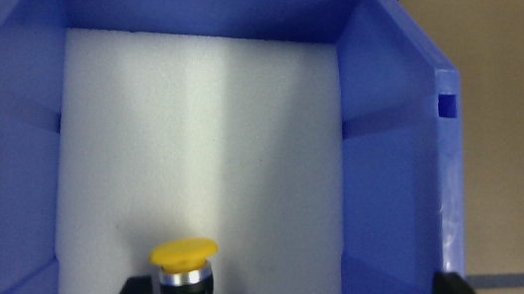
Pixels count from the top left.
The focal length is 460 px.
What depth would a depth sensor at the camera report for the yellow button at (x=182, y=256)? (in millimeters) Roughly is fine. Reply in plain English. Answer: I'd estimate 249 mm.
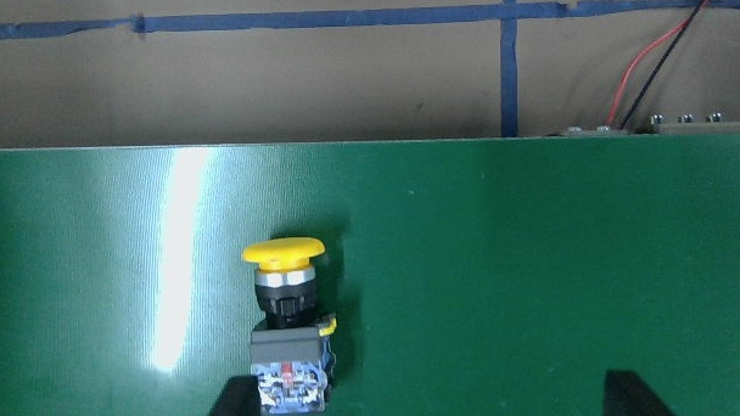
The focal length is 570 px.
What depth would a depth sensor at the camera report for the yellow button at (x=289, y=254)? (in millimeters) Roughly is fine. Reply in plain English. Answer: I'd estimate 265 mm.
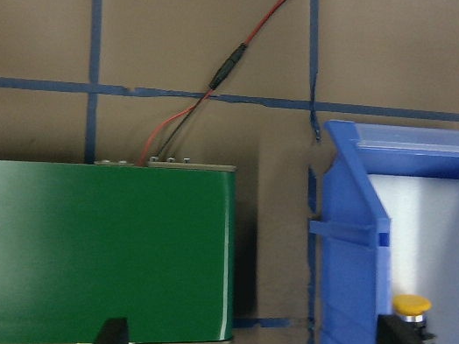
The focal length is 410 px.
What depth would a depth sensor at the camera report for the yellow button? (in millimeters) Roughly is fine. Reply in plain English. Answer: I'd estimate 405 mm.
